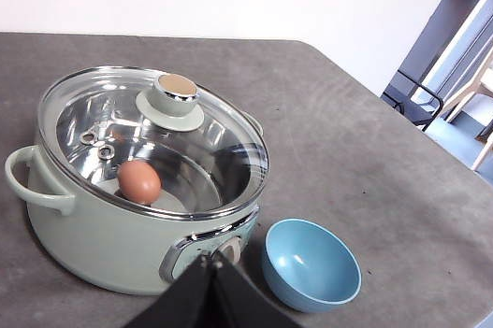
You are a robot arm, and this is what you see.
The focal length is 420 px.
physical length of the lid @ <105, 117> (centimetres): 24.3
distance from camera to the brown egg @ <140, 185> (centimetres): 46.3
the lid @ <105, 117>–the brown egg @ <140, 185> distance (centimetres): 8.4
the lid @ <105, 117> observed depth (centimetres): 46.4
